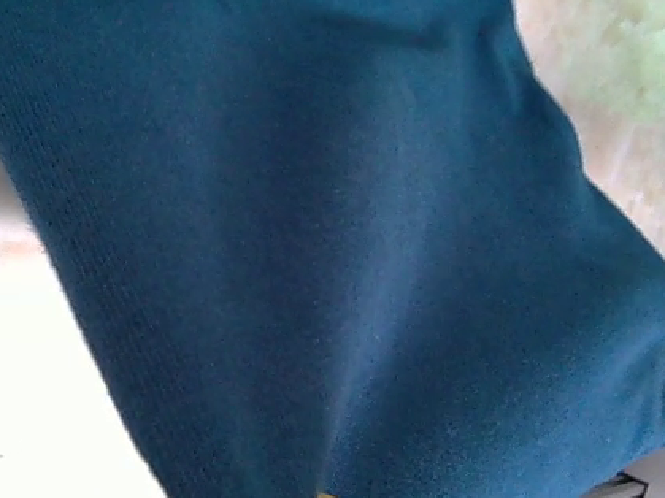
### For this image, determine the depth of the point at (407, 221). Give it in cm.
18.2 centimetres

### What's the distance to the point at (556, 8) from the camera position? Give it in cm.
32.7 centimetres

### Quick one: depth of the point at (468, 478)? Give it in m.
0.145 metres

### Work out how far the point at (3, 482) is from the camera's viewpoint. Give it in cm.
16.5 centimetres

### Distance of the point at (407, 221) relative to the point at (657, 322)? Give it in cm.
8.3 centimetres

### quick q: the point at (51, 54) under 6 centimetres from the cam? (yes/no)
no

